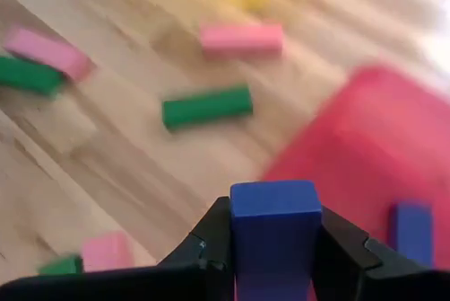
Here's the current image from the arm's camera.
[request] If the camera were centred on the blue block at 411,215 and should pan to centre the green block at 204,107, which pan direction would be an error, left or right?
[reply] right
[request] Would cropping away the left half of this picture keep the blue block at 411,215 in view?
[reply] yes
[request] If a horizontal line sweeps up the photo from its bottom edge, which would it touch first, the small pink plastic bar block at 27,44 or the blue block at 411,215?
[reply] the blue block
